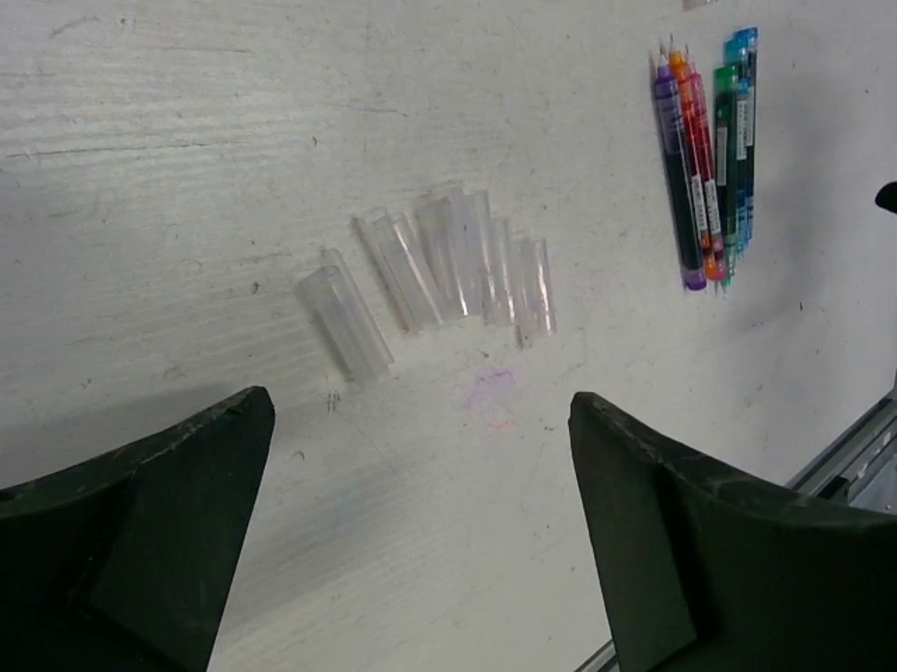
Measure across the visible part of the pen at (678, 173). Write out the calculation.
Actual size: about 11.4 cm
Edges: (662, 64), (696, 290)
Apparent size = sqrt((696 - 662)^2 + (290 - 64)^2) = 229 px
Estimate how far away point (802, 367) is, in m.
0.425
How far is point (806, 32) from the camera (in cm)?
32.9
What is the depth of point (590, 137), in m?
0.230
